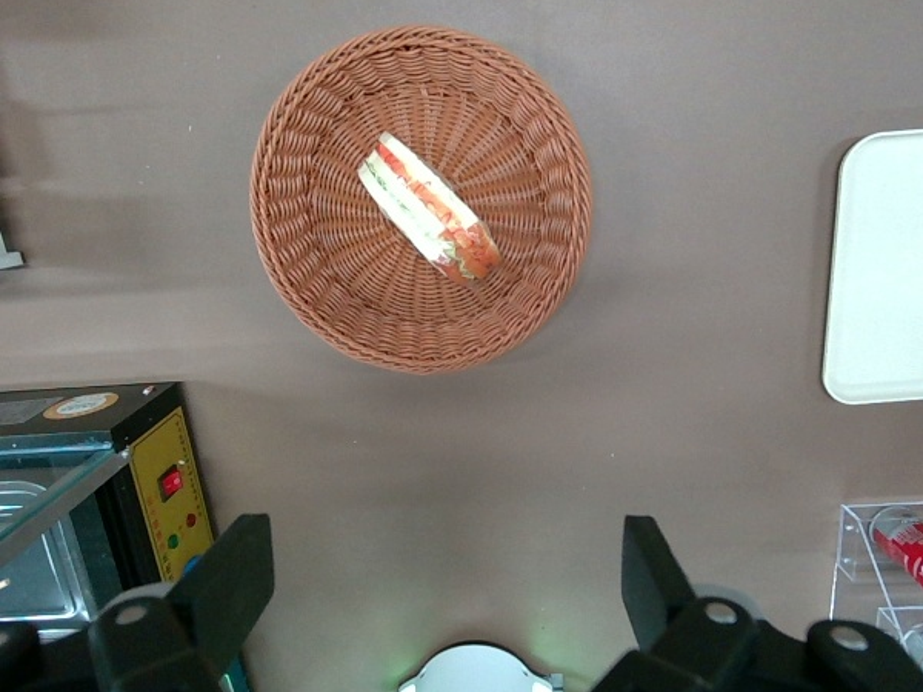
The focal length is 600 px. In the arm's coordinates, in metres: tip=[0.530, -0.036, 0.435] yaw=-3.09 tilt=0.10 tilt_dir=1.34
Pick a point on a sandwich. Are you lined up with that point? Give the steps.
Sandwich: at (428, 211)
Where the gripper would land: (492, 275)
Offset right in the image ≈ -0.048 m
Offset up in the image ≈ 0.066 m
Image right, in the arm's axes = (cos(yaw), sin(yaw)) = (cos(-3.09), sin(-3.09)) = (-0.999, -0.052)
Image up, in the arm's axes = (-sin(yaw), cos(yaw)) = (0.052, -0.999)
Move = offset right × image right + offset up × image up = -0.048 × (-0.999, -0.052) + 0.066 × (0.052, -0.999) = (0.051, -0.063) m
Target = tip + move = (0.530, -0.036) + (0.051, -0.063) = (0.581, -0.099) m
Distance to move = √(0.051² + (-0.063)²) = 0.081 m
Lined up (within 0.02 m)? 0.081 ≥ 0.02, so no
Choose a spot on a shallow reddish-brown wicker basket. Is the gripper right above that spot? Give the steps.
Shallow reddish-brown wicker basket: at (306, 279)
Where the gripper would land: (492, 275)
Offset right in the image ≈ -0.172 m
Offset up in the image ≈ 0.002 m
Image right, in the arm's axes = (cos(yaw), sin(yaw)) = (cos(-3.09), sin(-3.09)) = (-0.999, -0.052)
Image up, in the arm's axes = (-sin(yaw), cos(yaw)) = (0.052, -0.999)
Move = offset right × image right + offset up × image up = -0.172 × (-0.999, -0.052) + 0.002 × (0.052, -0.999) = (0.172, 0.007) m
Target = tip + move = (0.530, -0.036) + (0.172, 0.007) = (0.702, -0.029) m
Distance to move = √(0.172² + 0.007²) = 0.172 m
Lined up (within 0.02 m)? 0.172 ≥ 0.02, so no
